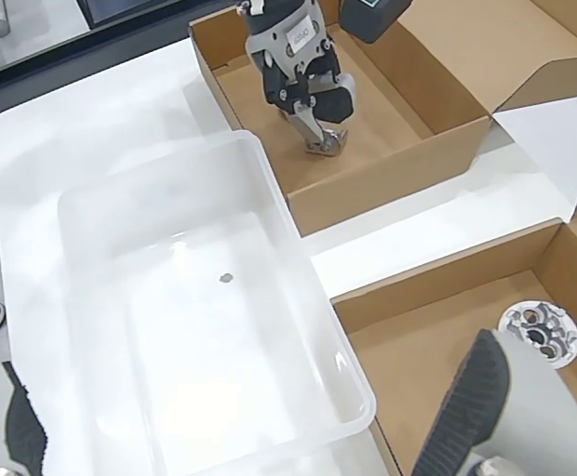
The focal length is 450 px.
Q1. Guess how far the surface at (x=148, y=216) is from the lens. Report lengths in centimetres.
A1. 49.1

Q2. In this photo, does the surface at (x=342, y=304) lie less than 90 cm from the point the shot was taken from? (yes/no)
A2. yes

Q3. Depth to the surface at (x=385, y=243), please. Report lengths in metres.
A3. 0.460

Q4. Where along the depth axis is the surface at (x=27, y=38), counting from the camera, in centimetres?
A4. 166.1

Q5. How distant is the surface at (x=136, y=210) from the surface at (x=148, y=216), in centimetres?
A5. 1.6

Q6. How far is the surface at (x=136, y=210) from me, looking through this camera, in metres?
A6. 0.479

